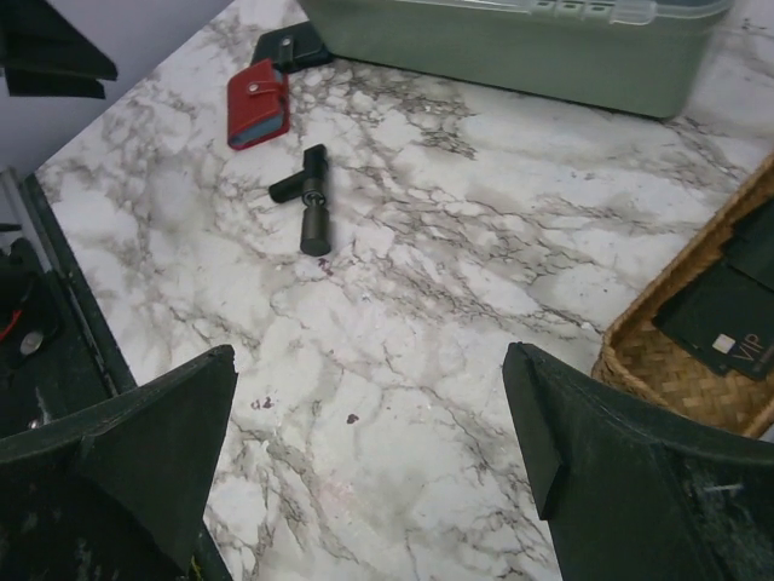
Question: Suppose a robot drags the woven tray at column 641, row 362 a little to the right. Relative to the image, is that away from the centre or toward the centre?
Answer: away from the centre

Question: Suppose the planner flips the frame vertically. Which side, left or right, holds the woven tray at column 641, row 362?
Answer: right

